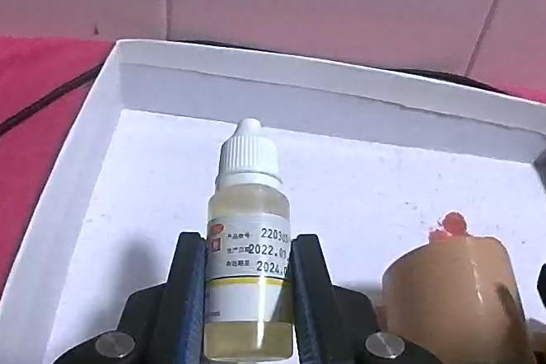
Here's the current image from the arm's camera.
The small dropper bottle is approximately 1.9 cm in width.
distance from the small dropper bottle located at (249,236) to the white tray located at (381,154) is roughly 15.9 cm
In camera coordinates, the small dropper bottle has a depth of 11.0 cm.
